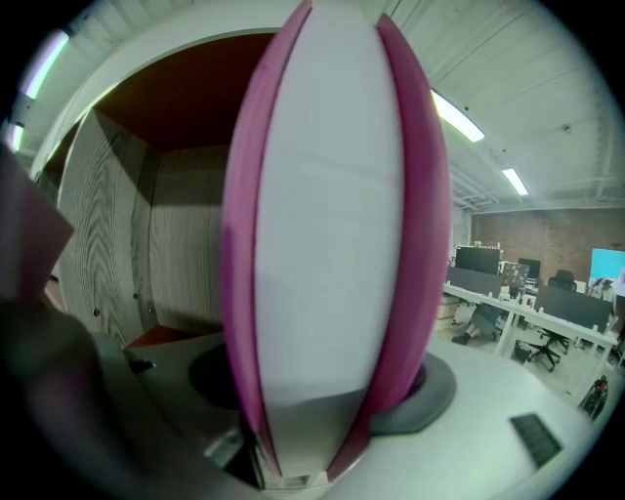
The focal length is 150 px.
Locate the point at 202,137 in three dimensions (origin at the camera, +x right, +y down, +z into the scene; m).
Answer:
(-0.135, -0.139, 0.124)

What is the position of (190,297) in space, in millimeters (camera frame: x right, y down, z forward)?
(-159, 58, 153)

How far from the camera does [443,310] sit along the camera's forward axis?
5.642ft

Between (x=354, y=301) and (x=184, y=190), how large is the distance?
222 mm

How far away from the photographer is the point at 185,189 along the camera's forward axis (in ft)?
0.465

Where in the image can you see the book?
(332, 226)

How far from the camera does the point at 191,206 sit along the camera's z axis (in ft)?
0.475

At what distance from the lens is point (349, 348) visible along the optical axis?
0.166 ft

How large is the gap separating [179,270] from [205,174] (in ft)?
0.412

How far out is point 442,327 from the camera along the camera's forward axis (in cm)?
175.2

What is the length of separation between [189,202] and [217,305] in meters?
0.131

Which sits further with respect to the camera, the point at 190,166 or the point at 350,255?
the point at 190,166

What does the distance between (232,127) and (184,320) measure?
252mm

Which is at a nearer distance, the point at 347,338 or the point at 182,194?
the point at 347,338

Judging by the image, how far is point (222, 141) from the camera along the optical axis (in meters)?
0.137

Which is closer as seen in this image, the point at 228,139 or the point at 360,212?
the point at 360,212

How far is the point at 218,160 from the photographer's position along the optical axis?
0.479 feet

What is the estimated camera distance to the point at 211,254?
0.500 feet
